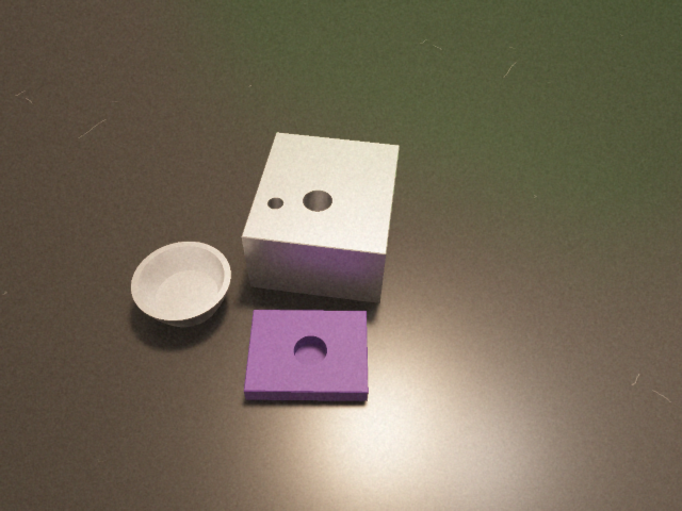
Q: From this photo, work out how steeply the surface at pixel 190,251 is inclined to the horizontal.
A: approximately 71 degrees
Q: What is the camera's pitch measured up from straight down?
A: approximately 39 degrees
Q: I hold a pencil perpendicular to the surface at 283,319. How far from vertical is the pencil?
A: approximately 0 degrees
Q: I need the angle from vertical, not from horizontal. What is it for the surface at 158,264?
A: approximately 20 degrees
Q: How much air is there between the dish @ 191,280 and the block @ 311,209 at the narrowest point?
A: approximately 1.0 cm
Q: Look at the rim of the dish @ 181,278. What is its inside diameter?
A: approximately 4.9 cm
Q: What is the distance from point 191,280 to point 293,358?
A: approximately 8.5 cm
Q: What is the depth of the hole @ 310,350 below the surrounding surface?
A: approximately 0.9 cm
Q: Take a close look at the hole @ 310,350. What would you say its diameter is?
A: approximately 1.8 cm
